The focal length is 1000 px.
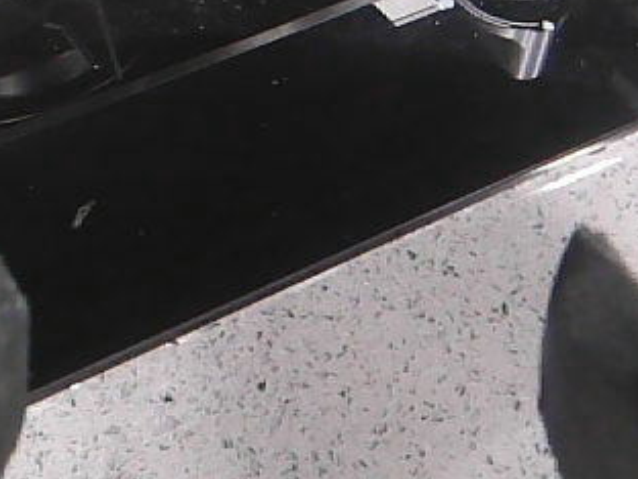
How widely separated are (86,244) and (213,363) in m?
0.051

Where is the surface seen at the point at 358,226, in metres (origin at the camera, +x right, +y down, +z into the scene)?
(0.012, -0.004, 0.294)

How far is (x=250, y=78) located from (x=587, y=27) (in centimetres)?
11.5

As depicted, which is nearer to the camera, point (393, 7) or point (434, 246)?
point (434, 246)

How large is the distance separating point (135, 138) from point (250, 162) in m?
0.037

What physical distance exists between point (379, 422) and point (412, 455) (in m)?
0.012

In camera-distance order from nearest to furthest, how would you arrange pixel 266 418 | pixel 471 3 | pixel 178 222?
1. pixel 266 418
2. pixel 178 222
3. pixel 471 3

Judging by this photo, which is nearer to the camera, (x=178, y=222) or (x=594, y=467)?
(x=594, y=467)

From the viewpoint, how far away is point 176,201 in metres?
0.298

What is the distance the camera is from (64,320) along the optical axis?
0.915 feet

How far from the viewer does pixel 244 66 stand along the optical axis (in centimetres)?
32.5

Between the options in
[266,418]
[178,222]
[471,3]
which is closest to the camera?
[266,418]

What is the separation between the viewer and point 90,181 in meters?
0.302

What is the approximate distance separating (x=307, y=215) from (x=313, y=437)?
63 millimetres

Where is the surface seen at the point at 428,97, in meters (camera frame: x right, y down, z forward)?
(0.035, -0.045, 0.318)

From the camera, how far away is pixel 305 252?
11.40 inches

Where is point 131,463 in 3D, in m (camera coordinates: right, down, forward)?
(-0.048, 0.056, 0.266)

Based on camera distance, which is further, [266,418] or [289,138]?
[289,138]

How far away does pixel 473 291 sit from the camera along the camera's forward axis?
0.289 m

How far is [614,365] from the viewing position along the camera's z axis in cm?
9.8

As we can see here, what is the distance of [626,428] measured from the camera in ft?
0.317

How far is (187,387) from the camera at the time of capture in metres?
0.275

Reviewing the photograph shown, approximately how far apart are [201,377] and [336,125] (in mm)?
89
